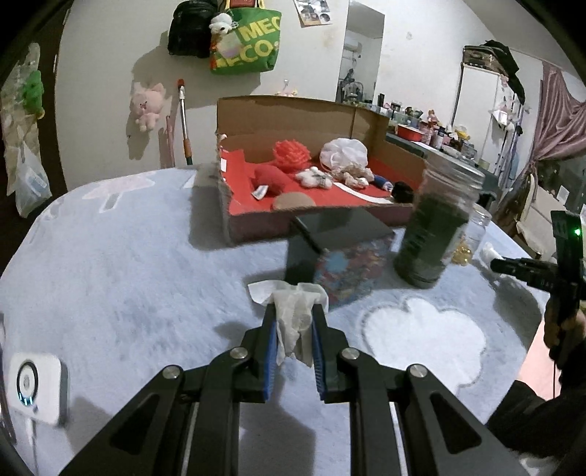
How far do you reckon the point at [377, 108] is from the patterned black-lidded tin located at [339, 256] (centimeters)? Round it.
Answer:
150 cm
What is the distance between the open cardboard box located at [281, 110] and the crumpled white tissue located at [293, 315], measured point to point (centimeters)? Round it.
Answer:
39 cm
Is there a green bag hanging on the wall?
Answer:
Yes, there is.
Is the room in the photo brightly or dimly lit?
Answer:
The room is brightly lit.
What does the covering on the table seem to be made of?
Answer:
It seems to be made of light blue patterned fabric or a similar sheet material.
